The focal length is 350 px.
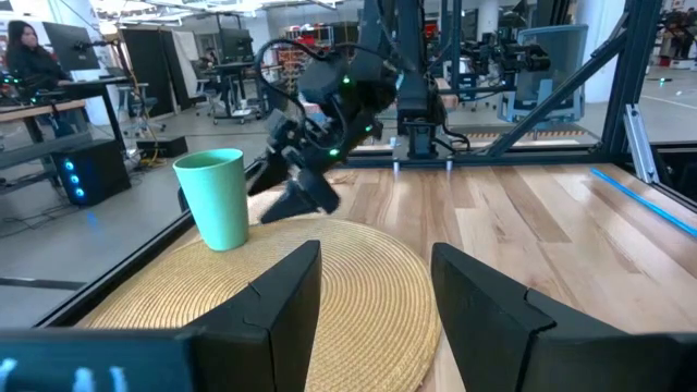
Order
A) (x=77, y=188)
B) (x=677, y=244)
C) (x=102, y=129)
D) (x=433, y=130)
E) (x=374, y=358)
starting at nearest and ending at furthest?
1. (x=374, y=358)
2. (x=677, y=244)
3. (x=433, y=130)
4. (x=77, y=188)
5. (x=102, y=129)

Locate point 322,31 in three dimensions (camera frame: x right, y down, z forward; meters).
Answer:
(-0.369, -2.222, 4.633)

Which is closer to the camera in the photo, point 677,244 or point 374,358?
point 374,358

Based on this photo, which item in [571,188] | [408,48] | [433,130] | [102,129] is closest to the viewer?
[571,188]

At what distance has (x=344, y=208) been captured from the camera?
22.70 inches

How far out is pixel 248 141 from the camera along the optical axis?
395.9 centimetres

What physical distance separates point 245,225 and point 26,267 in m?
2.464

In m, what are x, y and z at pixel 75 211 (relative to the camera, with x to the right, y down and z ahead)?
(-2.267, 0.102, 2.873)

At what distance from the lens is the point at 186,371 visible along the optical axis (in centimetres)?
3.5

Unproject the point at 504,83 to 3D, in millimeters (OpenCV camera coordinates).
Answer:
(769, -581, 1753)

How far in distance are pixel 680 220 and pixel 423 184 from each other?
360mm

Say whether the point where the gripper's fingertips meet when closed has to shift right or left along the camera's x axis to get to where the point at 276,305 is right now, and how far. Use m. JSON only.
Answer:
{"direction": "left", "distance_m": 0.024}

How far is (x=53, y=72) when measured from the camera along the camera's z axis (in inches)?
120.89

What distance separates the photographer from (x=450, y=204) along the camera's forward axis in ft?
1.854

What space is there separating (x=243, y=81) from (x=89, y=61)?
183.0cm

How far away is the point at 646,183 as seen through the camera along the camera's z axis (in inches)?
22.54

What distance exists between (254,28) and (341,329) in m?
5.134

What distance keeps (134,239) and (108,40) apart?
2.549 m

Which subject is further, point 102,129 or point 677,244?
point 102,129

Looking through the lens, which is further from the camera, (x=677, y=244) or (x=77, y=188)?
(x=77, y=188)

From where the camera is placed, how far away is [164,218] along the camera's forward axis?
102.75 inches

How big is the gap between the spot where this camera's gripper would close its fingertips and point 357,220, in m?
0.426

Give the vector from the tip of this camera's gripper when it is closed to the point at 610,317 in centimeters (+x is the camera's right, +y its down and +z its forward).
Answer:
(22.5, 8.8, 20.7)

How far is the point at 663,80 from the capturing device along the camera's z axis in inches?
135.83

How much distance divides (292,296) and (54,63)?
4176mm

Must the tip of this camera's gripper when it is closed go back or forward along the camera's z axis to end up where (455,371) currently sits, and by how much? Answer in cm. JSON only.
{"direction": "forward", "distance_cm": 16.6}

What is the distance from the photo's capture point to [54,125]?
9.794 feet
